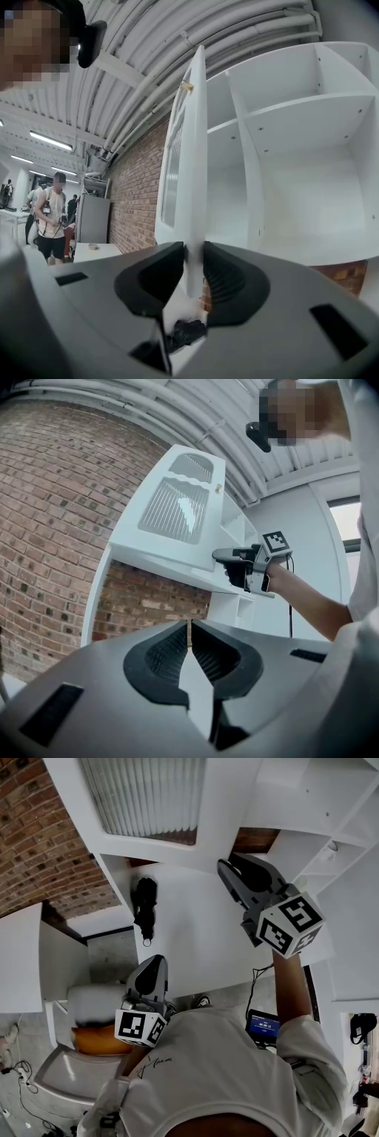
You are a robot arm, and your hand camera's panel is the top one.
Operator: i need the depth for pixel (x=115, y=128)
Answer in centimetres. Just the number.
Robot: 144.3
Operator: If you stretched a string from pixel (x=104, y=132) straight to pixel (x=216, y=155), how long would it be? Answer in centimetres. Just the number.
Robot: 288.7
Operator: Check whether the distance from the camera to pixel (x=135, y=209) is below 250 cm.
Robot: yes
